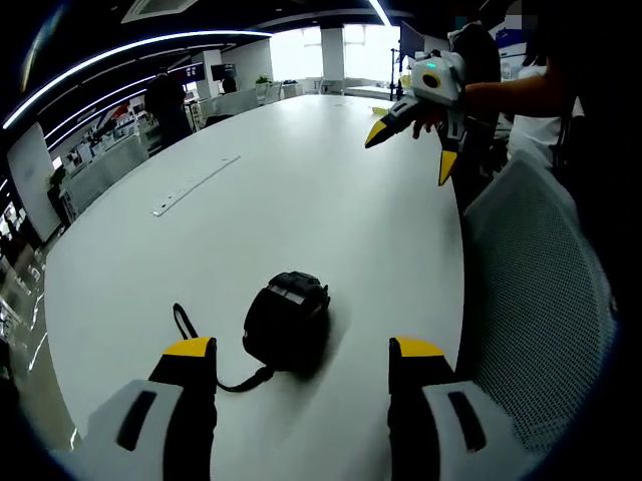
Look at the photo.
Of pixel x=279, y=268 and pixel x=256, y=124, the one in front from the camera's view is pixel x=279, y=268.
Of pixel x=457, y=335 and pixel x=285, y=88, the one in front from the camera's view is pixel x=457, y=335.
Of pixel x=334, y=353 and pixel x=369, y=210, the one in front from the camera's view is pixel x=334, y=353.
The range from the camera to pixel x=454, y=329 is 19.5 centimeters.
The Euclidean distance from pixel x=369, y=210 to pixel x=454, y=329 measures 23.3 centimeters.
